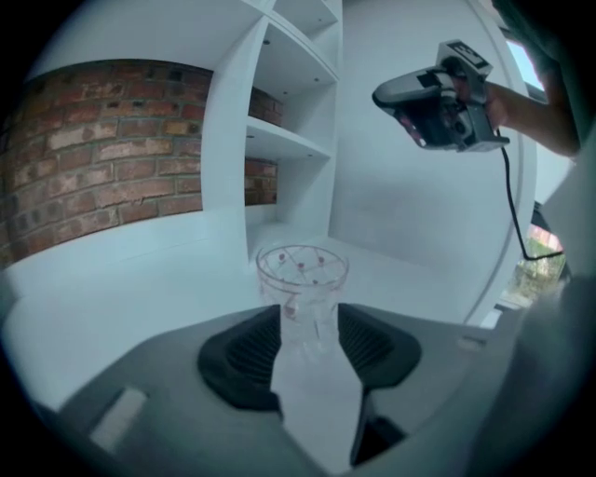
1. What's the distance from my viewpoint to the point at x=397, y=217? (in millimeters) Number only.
549
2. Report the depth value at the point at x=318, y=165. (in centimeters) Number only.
38.7
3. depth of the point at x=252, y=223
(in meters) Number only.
0.470
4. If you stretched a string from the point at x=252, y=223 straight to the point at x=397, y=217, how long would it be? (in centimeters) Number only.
59.4
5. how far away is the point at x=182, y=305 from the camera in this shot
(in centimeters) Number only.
15.6
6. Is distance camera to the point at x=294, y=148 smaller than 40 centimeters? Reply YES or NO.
YES
